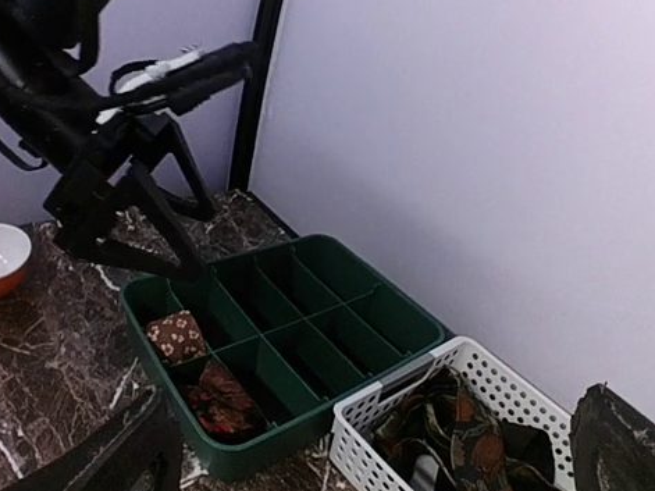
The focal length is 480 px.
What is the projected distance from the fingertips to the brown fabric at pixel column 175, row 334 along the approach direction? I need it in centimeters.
Looks like 25.7 cm.
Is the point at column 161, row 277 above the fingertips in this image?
Yes.
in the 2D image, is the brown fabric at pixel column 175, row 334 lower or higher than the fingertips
In the 2D image, the brown fabric at pixel column 175, row 334 appears higher than the fingertips.
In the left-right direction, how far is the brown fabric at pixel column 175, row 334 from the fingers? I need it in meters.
I'd say 0.200 m to the left.
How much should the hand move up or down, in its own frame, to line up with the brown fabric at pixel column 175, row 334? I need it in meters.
Move 0.237 m down.
